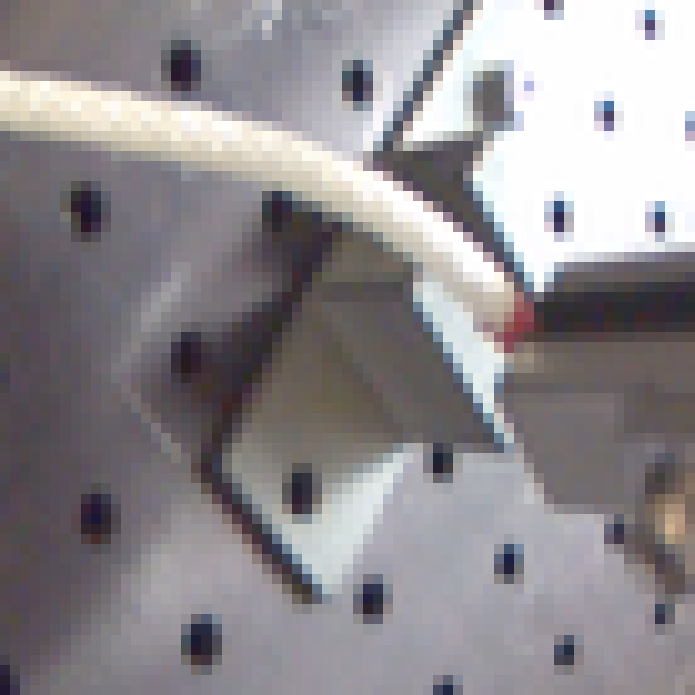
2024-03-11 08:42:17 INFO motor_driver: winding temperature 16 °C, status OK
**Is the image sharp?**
No, it's blurry and low in resolution.

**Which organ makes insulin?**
The pancreas

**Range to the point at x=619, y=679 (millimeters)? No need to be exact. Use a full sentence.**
Looking through the camera, the point at x=619, y=679 is about 234mm away.

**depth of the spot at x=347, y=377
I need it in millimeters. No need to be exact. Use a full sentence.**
The distance from the camera to the spot at x=347, y=377 is 181mm.

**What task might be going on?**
Possibly routing a cord through fixtures

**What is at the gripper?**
A cream cord's reddish end

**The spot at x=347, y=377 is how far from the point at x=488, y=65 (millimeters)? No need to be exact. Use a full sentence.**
The estimated distance from the spot at x=347, y=377 to the point at x=488, y=65 is 56mm.

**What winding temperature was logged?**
16 °C

